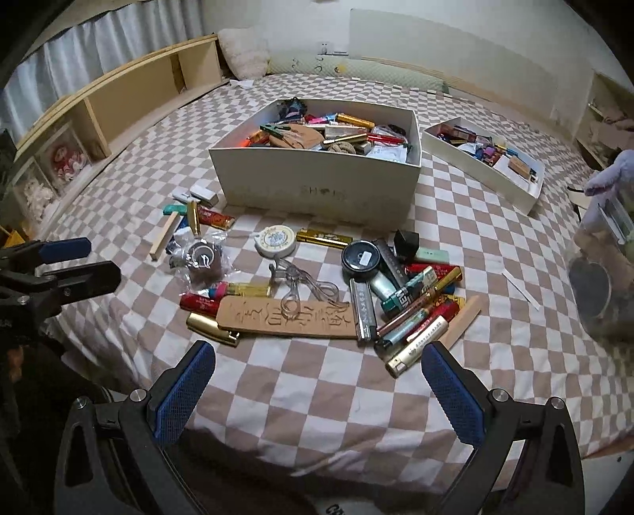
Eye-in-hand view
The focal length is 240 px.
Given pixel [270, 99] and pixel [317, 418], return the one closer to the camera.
Pixel [317, 418].
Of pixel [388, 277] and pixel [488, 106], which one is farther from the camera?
Pixel [488, 106].
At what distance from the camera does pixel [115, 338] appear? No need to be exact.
246 mm.
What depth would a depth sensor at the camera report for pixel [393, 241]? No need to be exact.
341 mm.
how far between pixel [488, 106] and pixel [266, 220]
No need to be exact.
1226 mm.
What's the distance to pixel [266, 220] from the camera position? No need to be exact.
372 mm.
